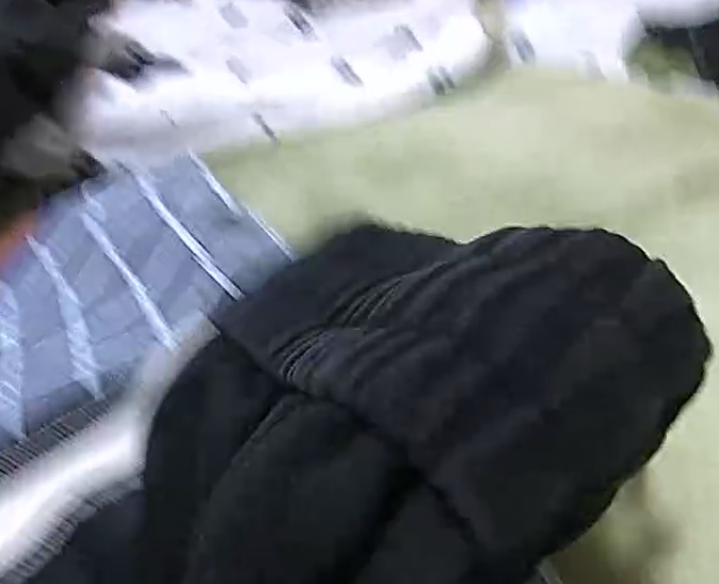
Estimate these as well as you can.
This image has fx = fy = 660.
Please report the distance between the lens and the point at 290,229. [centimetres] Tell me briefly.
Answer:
Approximately 39.5 centimeters.
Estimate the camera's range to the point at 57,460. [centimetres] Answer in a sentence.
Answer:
Its depth is about 18.3 centimeters.
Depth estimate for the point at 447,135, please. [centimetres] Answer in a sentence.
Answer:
Its depth is about 51.8 centimeters.
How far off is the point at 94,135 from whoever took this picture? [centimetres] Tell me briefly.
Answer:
Maybe 56.0 centimeters.
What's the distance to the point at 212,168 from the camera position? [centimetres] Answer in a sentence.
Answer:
The point at 212,168 sits about 54.2 centimeters away.
